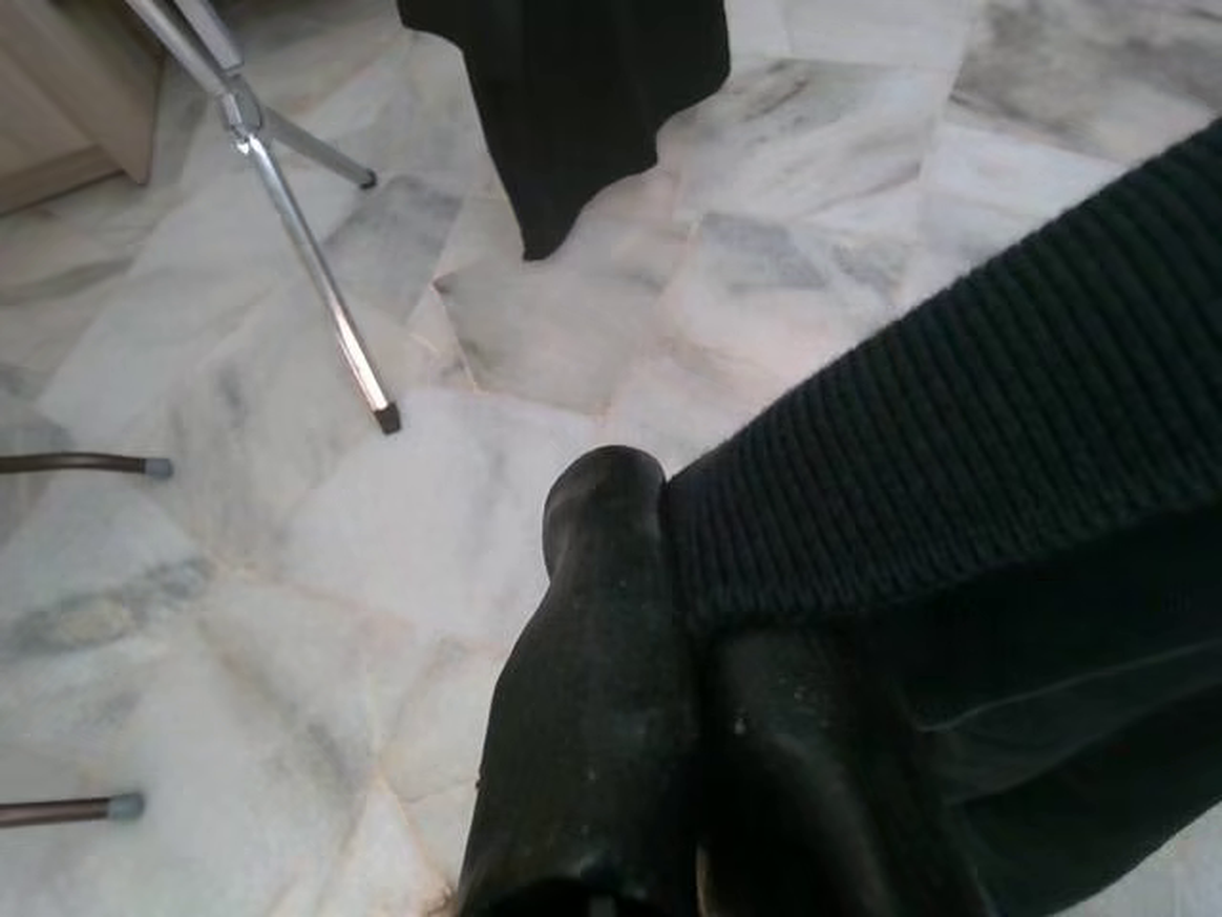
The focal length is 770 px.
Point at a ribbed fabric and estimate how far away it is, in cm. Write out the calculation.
Position in the image: (1028, 419)
Opposite edges: (917, 309), (1068, 548)
Size in the image = √((1068 − 917)² + (548 − 309)²) = 283 px
Actual size ≈ 2.2 cm
Depth = focal length × actual size / size in the image = 770 × 2.2 / 283 = 6.0 cm
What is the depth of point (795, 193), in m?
0.944
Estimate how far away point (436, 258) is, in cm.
100.6
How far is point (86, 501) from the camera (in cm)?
94.1
